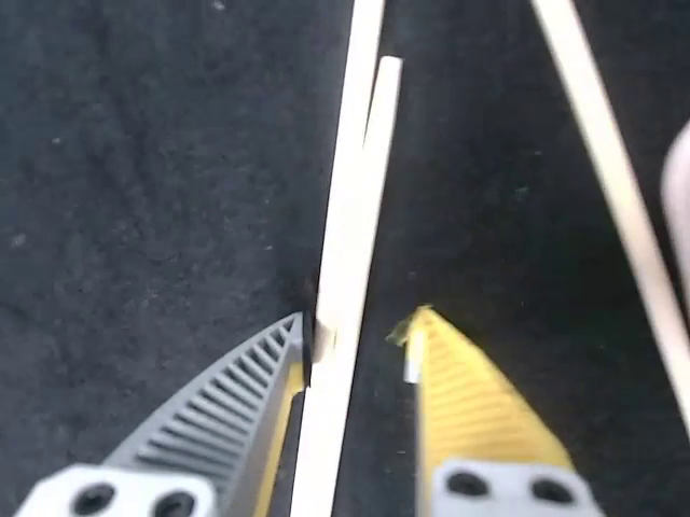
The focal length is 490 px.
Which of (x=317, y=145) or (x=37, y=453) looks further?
(x=37, y=453)

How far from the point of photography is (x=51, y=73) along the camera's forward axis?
0.105 metres

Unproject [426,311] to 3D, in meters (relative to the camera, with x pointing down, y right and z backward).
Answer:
(0.014, 0.022, -0.113)

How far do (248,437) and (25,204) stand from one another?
76 millimetres

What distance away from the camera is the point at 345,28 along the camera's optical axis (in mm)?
98

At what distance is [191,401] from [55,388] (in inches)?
2.25

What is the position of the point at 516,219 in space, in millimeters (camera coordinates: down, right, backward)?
(-7, 40, -106)

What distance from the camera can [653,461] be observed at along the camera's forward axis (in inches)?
4.78

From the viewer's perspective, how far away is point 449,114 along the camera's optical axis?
3.98 inches

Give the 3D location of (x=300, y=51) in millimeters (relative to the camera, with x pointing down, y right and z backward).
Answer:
(-41, -7, -100)

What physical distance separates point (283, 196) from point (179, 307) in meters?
0.038

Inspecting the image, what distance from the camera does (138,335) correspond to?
4.81 inches

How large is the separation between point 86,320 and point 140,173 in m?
0.041

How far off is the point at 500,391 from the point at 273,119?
7.2 centimetres

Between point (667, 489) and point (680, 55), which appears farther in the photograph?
point (667, 489)

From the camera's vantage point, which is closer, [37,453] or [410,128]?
[410,128]

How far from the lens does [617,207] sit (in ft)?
0.341

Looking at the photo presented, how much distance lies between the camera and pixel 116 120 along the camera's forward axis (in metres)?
0.107

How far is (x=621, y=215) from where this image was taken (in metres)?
0.105

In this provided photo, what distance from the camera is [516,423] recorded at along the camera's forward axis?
90mm

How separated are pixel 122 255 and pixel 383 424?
0.076 metres
